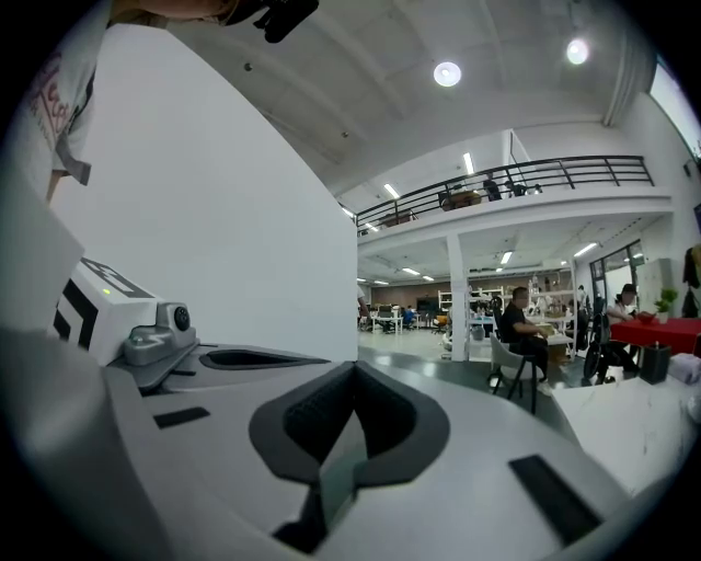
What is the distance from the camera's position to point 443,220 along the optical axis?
2.852 metres

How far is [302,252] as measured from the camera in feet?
4.379

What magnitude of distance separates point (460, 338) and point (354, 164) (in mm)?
5366

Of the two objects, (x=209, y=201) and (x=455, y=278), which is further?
(x=455, y=278)

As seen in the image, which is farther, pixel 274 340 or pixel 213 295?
pixel 274 340

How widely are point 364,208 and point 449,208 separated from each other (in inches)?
188.39

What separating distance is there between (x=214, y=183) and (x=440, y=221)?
132.19 inches

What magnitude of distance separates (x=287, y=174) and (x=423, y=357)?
3.565 metres

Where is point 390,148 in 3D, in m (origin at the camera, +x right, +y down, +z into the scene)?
(0.977, -3.583, 3.745)

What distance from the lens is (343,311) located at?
5.523 feet

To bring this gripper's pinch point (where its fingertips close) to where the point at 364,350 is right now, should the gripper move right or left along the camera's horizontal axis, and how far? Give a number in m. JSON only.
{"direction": "right", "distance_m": 0.235}

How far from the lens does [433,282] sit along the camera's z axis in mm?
7107

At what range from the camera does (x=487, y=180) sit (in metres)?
2.721

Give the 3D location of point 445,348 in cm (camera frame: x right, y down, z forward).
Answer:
(238.8, 181.9, 385.0)

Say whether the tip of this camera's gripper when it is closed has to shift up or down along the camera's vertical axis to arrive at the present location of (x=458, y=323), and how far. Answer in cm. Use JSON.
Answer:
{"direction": "down", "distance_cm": 72.1}

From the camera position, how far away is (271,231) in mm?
1110

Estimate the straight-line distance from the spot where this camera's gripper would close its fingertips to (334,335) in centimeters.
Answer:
154.1

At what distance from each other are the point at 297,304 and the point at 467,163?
6.289 meters

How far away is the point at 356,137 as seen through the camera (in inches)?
147.18

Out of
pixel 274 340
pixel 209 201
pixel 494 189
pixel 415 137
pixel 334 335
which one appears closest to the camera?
pixel 209 201

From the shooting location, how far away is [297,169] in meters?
1.324

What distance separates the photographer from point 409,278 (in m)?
7.249

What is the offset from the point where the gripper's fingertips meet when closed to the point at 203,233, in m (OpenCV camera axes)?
(-0.863, -0.318, 0.628)

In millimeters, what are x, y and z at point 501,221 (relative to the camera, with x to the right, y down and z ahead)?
(2547, -1011, 2223)

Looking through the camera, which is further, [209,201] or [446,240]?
[446,240]

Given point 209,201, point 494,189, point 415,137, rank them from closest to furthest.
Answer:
point 209,201, point 494,189, point 415,137

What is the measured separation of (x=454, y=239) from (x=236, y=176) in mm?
3279
